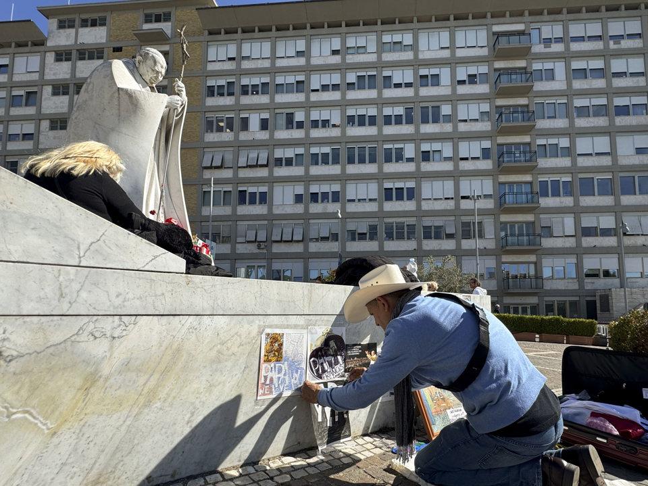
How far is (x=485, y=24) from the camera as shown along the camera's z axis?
3658 cm

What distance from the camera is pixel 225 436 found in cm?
336

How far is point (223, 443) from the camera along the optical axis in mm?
3345

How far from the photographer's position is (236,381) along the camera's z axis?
11.1 ft

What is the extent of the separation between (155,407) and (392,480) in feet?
5.75

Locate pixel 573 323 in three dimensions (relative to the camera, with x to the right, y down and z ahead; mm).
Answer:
(12484, 4029, 21423)

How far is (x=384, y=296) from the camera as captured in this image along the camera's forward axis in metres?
2.77

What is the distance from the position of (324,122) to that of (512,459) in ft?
123

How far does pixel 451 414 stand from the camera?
441cm

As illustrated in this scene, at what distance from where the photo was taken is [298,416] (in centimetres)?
379

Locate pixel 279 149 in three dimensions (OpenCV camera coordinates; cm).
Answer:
(-373, -793, 3836)

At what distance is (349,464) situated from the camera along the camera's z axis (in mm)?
3573

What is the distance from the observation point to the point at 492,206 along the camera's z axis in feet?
115

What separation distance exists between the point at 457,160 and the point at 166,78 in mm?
26317

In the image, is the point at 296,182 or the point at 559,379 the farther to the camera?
the point at 296,182

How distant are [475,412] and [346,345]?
1879 millimetres

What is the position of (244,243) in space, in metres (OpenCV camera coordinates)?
(-6.55, 0.06, 38.03)

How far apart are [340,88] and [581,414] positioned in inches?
1454

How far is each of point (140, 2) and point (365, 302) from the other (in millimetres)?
47656

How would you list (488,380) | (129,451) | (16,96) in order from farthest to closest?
(16,96)
(129,451)
(488,380)

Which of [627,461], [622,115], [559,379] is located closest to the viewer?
[627,461]

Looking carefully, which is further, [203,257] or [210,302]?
[203,257]

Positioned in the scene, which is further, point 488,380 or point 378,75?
point 378,75
